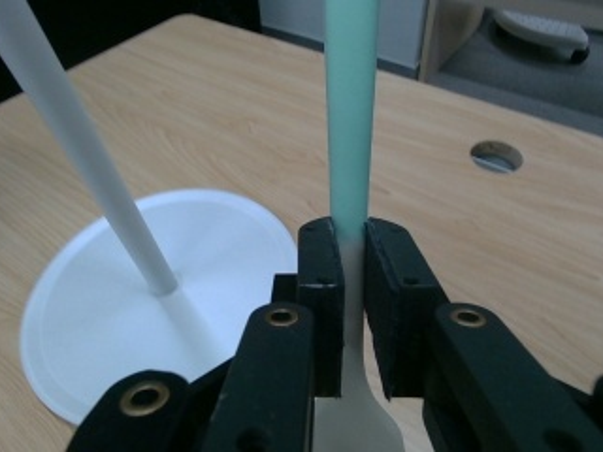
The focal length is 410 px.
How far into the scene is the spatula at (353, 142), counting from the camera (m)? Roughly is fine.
0.09m
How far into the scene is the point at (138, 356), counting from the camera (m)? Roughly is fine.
0.28m
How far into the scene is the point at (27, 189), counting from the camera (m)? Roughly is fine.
0.42m
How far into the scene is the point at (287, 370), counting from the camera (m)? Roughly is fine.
0.06m
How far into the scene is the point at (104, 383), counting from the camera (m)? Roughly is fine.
0.27m
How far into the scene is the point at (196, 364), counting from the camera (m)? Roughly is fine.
0.27m
